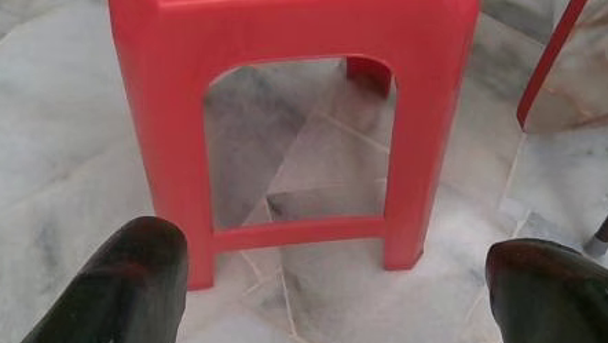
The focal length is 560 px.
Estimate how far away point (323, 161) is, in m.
0.822
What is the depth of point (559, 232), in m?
0.771
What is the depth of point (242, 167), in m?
0.815
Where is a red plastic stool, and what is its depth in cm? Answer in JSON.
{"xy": [194, 14], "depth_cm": 35.9}
